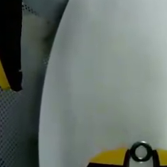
Input: At what distance from the camera does the surface at (131, 50) appear? In cm, please.
Output: 14.0 cm.
Input: I want to know how far the surface at (64, 47) is from the camera. In cm, please.
Output: 16.7 cm.
Input: Could you tell me how far apart the surface at (64, 47) and the surface at (126, 150) really are? In cm, please.
Output: 12.4 cm.
Input: In terms of depth, which comes first from the camera: the surface at (145, 54) or the surface at (126, 150)?
Output: The surface at (126, 150).
Input: Tell me the distance from the viewpoint to the surface at (70, 30). In cm, please.
Output: 17.2 cm.
Input: I want to know how far the surface at (55, 46) is from the camera. In cm, please.
Output: 17.2 cm.
Input: Checking: how far is the surface at (55, 46) from the surface at (70, 30)? In cm, please.
Output: 2.5 cm.
